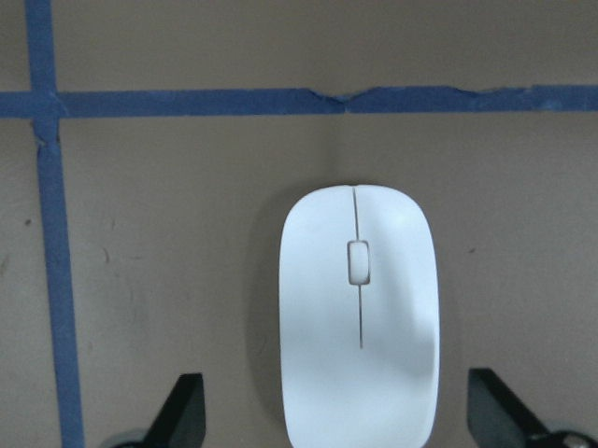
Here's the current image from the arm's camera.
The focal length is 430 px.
In the image from the wrist camera, what shift lines the gripper up on the mouse at 360,319? Answer in a sentence.
You point straight at the mouse at 360,319 after moving 0.4in right and 1.0in up.
